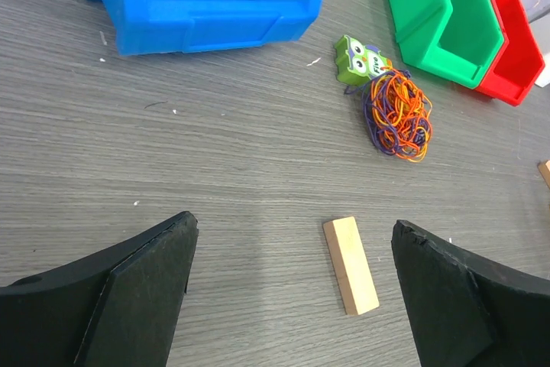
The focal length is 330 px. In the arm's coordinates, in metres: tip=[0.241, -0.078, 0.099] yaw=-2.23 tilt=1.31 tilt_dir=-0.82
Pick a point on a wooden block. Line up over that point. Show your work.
Wooden block: pixel (351, 264)
Where the gripper would land: (223, 257)
Gap right in the image ≈ 0.100 m
Gap up in the image ≈ 0.002 m
Image right, in the arm's axes = (cos(yaw), sin(yaw)) = (cos(-2.23), sin(-2.23)) = (-0.612, -0.790)
Image up, in the arm's axes = (-sin(yaw), cos(yaw)) = (0.790, -0.612)
Move = gap right × image right + gap up × image up = 0.100 × (-0.612, -0.790) + 0.002 × (0.790, -0.612) = (-0.060, -0.080) m
Goal = tip + move = (0.241, -0.078) + (-0.060, -0.080) = (0.181, -0.158) m
Length of the move = √((-0.060)² + (-0.080)²) = 0.100 m
Lined up before moving (within 0.02 m)? 0.100 ≥ 0.02, so no
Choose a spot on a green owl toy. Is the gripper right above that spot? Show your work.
Green owl toy: pixel (362, 60)
Where the gripper would land: (223, 257)
Gap right in the image ≈ 0.126 m
Gap up in the image ≈ 0.215 m
Image right, in the arm's axes = (cos(yaw), sin(yaw)) = (cos(-2.23), sin(-2.23)) = (-0.612, -0.790)
Image up, in the arm's axes = (-sin(yaw), cos(yaw)) = (0.790, -0.612)
Move = gap right × image right + gap up × image up = 0.126 × (-0.612, -0.790) + 0.215 × (0.790, -0.612) = (0.093, -0.231) m
Goal = tip + move = (0.241, -0.078) + (0.093, -0.231) = (0.334, -0.309) m
Length of the move = √(0.093² + (-0.231)²) = 0.249 m
Lined up (within 0.02 m)? 0.249 ≥ 0.02, so no
